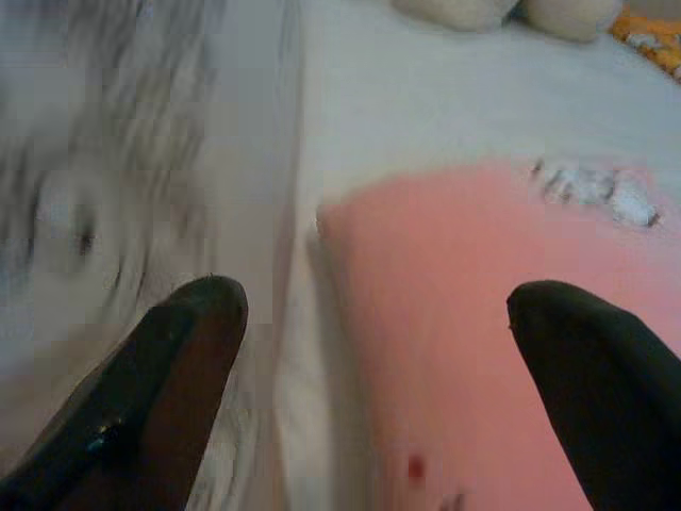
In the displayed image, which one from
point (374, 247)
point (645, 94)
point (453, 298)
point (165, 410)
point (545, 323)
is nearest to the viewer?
point (165, 410)

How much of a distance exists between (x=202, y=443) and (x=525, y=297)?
7.5 cm

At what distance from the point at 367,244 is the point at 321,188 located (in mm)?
200

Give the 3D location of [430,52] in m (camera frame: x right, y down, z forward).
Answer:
(0.166, -0.384, 0.820)

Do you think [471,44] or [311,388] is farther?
[471,44]

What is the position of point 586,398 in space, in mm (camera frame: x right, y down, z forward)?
(42, 25, 75)

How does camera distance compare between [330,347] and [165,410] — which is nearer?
[165,410]

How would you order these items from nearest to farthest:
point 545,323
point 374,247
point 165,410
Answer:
1. point 165,410
2. point 545,323
3. point 374,247

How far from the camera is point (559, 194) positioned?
286mm

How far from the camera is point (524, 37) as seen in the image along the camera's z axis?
927 millimetres

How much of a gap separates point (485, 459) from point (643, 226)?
0.188 metres

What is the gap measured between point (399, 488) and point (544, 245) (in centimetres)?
15.3

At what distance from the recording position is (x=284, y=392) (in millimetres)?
313

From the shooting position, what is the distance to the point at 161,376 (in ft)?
0.211

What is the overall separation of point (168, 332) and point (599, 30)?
3.711 ft

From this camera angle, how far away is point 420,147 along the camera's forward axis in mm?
569

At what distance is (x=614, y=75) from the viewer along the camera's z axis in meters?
0.860

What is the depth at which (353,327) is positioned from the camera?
0.275 m

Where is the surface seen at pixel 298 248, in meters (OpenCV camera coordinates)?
(-0.041, -0.008, 0.412)

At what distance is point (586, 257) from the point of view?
24.3cm

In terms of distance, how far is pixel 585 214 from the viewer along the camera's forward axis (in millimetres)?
272

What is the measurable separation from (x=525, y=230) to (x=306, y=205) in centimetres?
24.7

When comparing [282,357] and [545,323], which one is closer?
[545,323]
